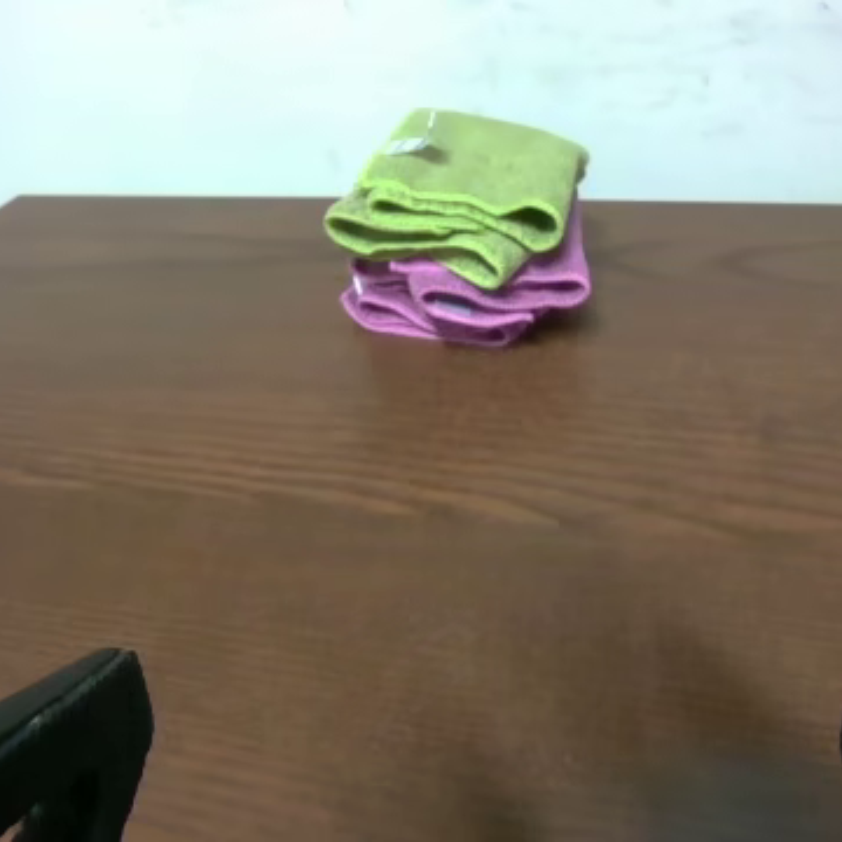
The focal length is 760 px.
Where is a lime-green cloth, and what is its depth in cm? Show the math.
Position in the image: (461, 202)
Edge pixels: (366, 171), (563, 222)
Span in the image = sqrt((563 - 366)**2 + (222 - 171)**2) = 203 px
Actual span ~ 11.0 cm
Depth = focal length * actual span / span in the image = 760 * 11.0 / 203 = 41.2 cm
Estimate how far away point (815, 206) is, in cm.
56.7
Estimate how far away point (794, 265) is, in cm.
49.6
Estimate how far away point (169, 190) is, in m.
0.683
